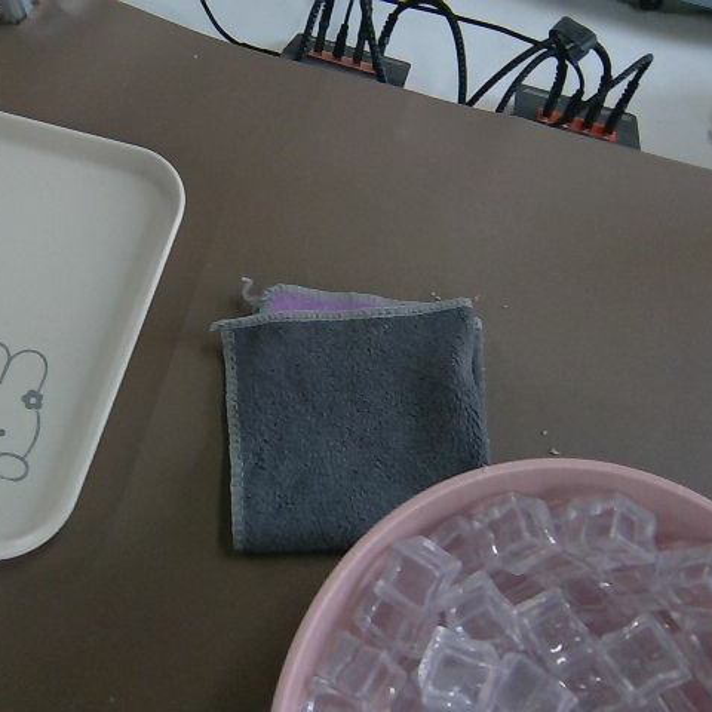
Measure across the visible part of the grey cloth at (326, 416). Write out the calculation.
Actual size ≈ 12.6 cm
Endpoints: (229, 422), (484, 408)
Size in pixels = √((484 - 229)² + (422 - 408)²) = 255 px
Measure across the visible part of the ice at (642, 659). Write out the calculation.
Actual size ≈ 2.2 cm
Endpoints: (620, 674), (672, 640)
Size in pixels = √((672 - 620)² + (674 - 640)²) = 62 px
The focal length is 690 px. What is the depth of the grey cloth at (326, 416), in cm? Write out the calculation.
Depth = focal length · actual size / size in pixels = 690 · 12.6 / 255 = 34.1 cm
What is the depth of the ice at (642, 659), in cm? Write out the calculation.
Depth = focal length · actual size / size in pixels = 690 · 2.2 / 62 = 24.5 cm
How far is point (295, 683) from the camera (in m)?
0.237
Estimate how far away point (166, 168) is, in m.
0.367
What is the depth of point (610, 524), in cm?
24.0
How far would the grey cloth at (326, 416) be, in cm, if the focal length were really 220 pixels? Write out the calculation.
Depth = focal length · actual size / size in pixels = 220 · 12.6 / 255 = 10.9 cm
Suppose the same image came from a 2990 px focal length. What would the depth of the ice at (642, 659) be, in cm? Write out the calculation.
Depth = focal length · actual size / size in pixels = 2990 · 2.2 / 62 = 106.1 cm
